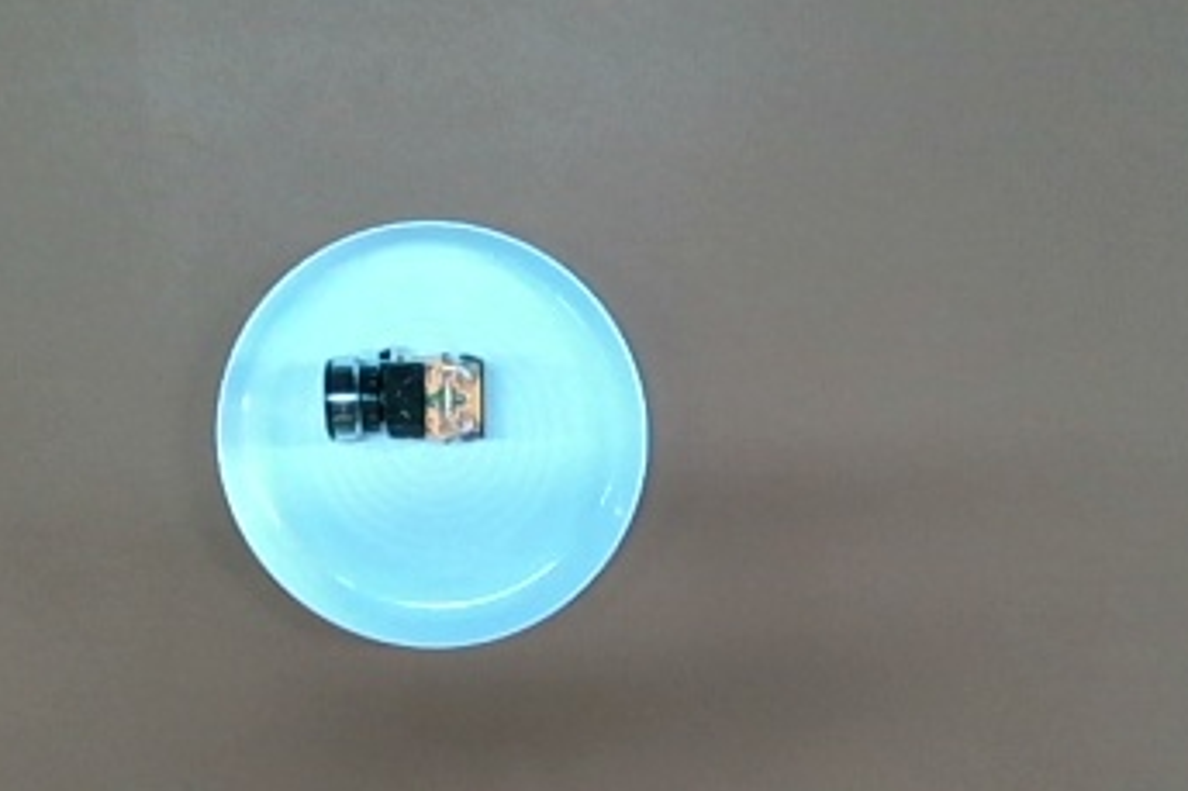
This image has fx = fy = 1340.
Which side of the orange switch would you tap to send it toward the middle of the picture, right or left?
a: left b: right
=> a
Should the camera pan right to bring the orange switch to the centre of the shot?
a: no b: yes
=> a
